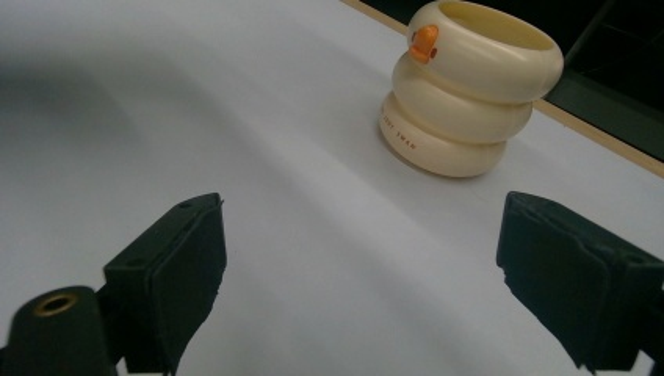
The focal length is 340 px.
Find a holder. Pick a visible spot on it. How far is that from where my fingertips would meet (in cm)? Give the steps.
Where the fingertips would meet: at (358, 207), depth: about 11.2 cm
Holder: at (469, 94), depth: about 21.0 cm
Forward = object depth - fingertip depth = 21.0 - 11.2 = 9.8 cm
Right of the fingertips: about 7.6 cm
Down from the fingertips: about -6.4 cm
Straight-line distance = sqrt(forward^2 + right^2 + down^2) = sqrt(9.8^2 + 7.6^2 + (-6.4)^2) = 14.0 cm
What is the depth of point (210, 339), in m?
0.146
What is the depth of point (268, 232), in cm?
19.1
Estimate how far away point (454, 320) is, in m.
0.178
